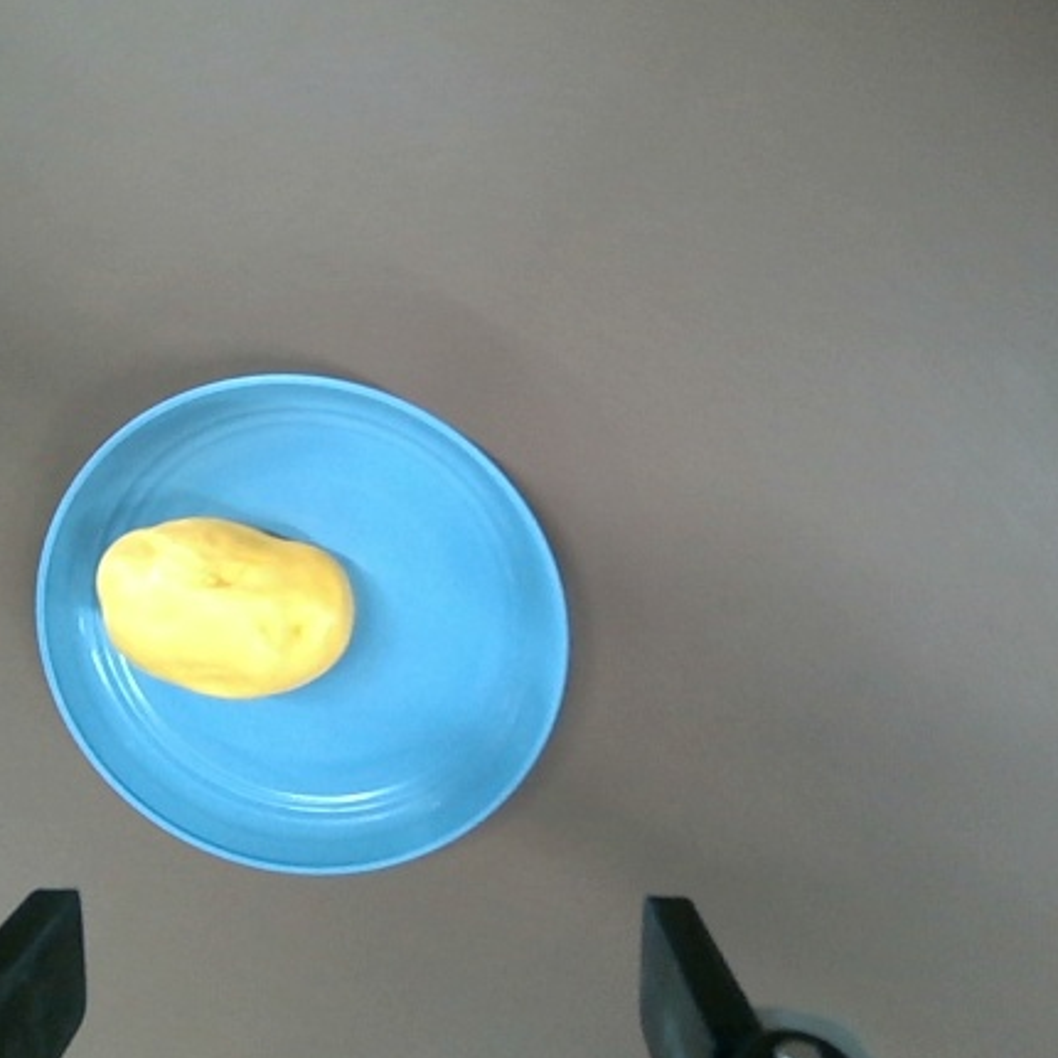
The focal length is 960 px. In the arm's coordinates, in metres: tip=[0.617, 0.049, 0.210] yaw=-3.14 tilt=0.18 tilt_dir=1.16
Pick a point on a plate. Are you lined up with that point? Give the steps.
Plate: pixel (439, 650)
Spot straight below the gripper: (439, 578)
Error right in the picture ≈ 0.000 m
Error up in the picture ≈ -0.029 m
Picture right, in the arm's axes = (cos(yaw), sin(yaw)) = (cos(-3.14), sin(-3.14)) = (-1.000, -0.002)
Picture up, in the arm's axes = (-sin(yaw), cos(yaw)) = (0.002, -1.000)
Move = error right · picture right + error up · picture up = 0.000 · (-1.000, -0.002) + (-0.029) · (0.002, -1.000) = (0.000, 0.029) m
New position = tip + move = (0.617, 0.049) + (0.000, 0.029) = (0.617, 0.078) m
Length of the move = √(0.000² + 0.029²) = 0.029 m
Lined up (within 0.02 m)? 0.029 ≥ 0.02, so no
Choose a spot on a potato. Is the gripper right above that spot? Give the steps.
Potato: pixel (227, 608)
Spot straight below the gripper: (439, 578)
Error right in the picture ≈ -0.068 m
Error up in the picture ≈ 0.001 m
Picture right, in the arm's axes = (cos(yaw), sin(yaw)) = (cos(-3.14), sin(-3.14)) = (-1.000, -0.002)
Picture up, in the arm's axes = (-sin(yaw), cos(yaw)) = (0.002, -1.000)
Move = error right · picture right + error up · picture up = -0.068 · (-1.000, -0.002) + 0.001 · (0.002, -1.000) = (0.068, -0.001) m
New position = tip + move = (0.617, 0.049) + (0.068, -0.001) = (0.685, 0.048) m
Length of the move = √(0.068² + (-0.001)²) = 0.068 m
Lined up (within 0.02 m)? 0.068 ≥ 0.02, so no
